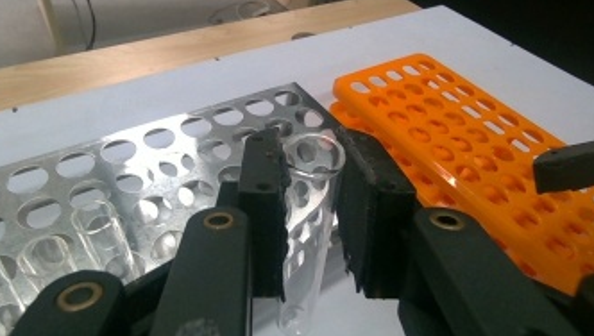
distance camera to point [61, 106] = 0.329 m
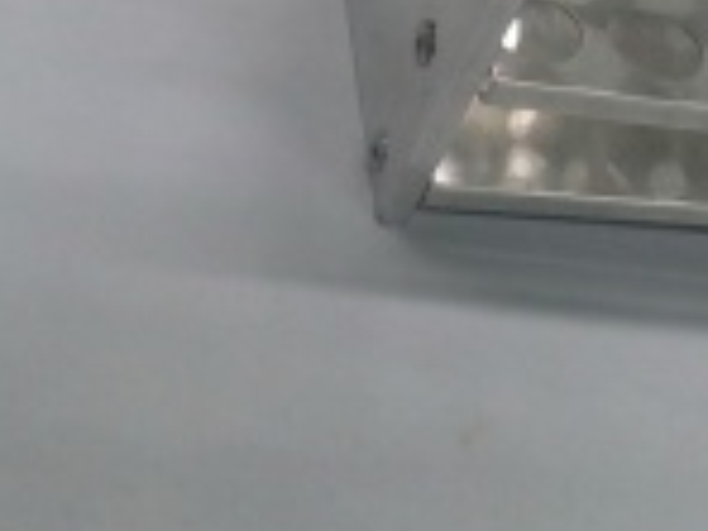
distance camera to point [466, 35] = 0.175 m
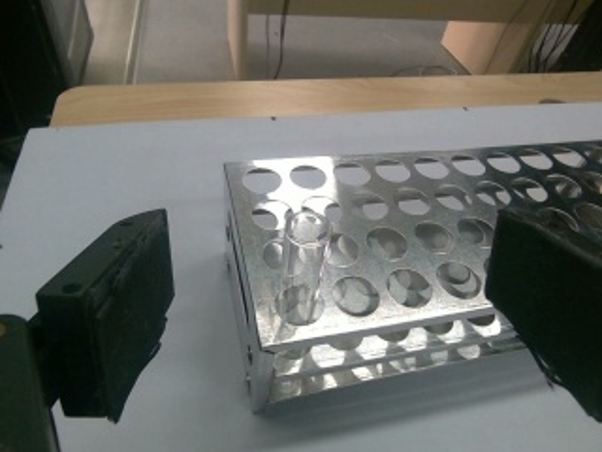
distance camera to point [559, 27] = 1.662 m
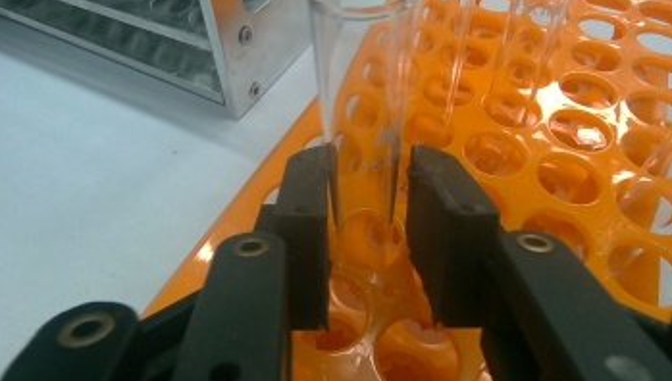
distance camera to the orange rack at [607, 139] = 0.135 m
